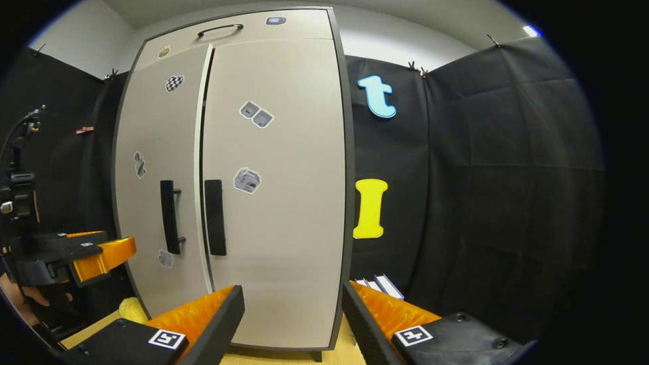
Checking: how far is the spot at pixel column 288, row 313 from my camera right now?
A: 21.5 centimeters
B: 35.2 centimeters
B: 35.2 centimeters
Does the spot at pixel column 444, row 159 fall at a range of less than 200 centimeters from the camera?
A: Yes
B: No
A: Yes
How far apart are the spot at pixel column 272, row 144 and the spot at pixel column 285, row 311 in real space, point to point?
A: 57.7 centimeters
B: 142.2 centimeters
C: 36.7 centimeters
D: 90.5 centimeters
C: 36.7 centimeters
